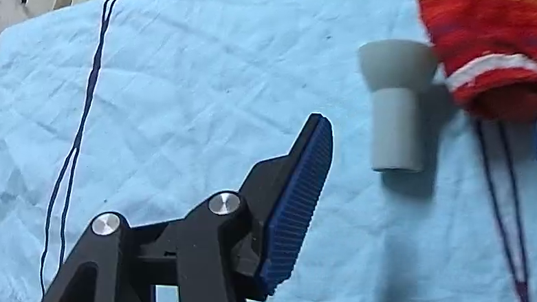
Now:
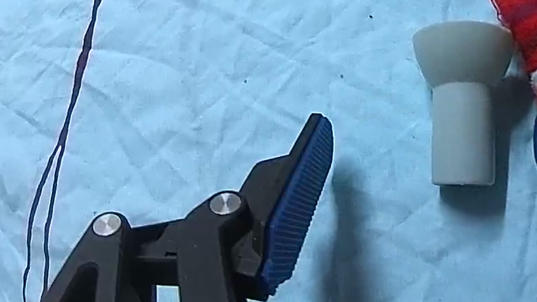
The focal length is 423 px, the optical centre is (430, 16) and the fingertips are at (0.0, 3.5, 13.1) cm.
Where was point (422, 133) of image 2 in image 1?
[367, 130]
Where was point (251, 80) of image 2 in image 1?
[233, 90]
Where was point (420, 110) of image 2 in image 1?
[367, 112]
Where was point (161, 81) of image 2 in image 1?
[161, 93]
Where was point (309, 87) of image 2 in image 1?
[278, 95]
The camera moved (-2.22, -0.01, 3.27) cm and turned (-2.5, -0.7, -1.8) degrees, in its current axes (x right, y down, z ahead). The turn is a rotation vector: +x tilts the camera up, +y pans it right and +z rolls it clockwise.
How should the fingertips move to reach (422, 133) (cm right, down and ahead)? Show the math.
Match in image 1: (367, 130)
Lens distortion: small
Without the rotation = (367, 130) rotated by (2.5, 0.7, 1.8) degrees = (370, 108)
Parallax in x = 370 - 422 = -52 px
Pixels from centre = 370 - 430 = -60 px
Depth = (focal length * move right - pixels from centre * move ahead) / parallax = (423 * (-2.22) - (-60) * 3.27) / (-52) = (-939.06 - (-196.2)) / (-52) = -742.86 / (-52) = 14.3 cm
Right of the camera = (x - centre x) * depth / focal length = (422 - 430) * 14.3 / 423 = -0.3 cm
Down from the camera = (y - centre y) * depth / focal length = (133 - 16) * 14.3 / 423 = 4.0 cm
From the fingertips = (right, down, depth) - fingertips = (-0.3, 4.0, 14.3) - (0.0, 3.5, 13.1) = (-0.3, 0.5, 1.2) cm
Would closing now pinch that exact spot? maybe
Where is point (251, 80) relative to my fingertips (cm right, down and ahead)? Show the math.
Match in image 1: (233, 90)
Lens distortion: too large to triangulate
Estimated depth: about 14.4 cm
Right of the camera: about -6.6 cm
Down from the camera: about 2.3 cm
From the fingertips = (right, down, depth) - fingertips = (-6.6, 2.3, 14.4) - (0.0, 3.5, 13.1) = (-6.6, -1.2, 1.3) cm
Would closing now pinch that exact spot? no
